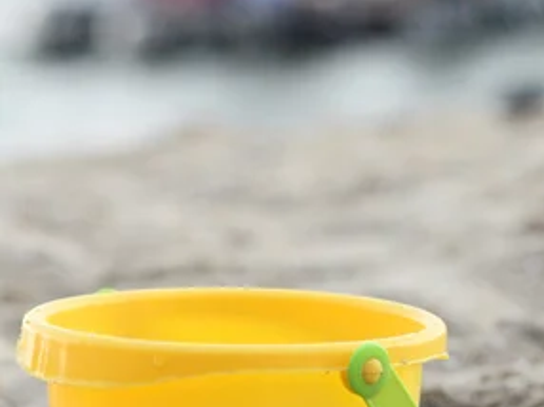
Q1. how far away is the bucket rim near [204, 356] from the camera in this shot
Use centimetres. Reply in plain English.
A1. In camera coordinates, the bucket rim near [204, 356] has a depth of 86.6 centimetres.

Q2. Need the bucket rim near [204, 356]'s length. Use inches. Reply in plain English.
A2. The length of the bucket rim near [204, 356] is about 6.6 inches.

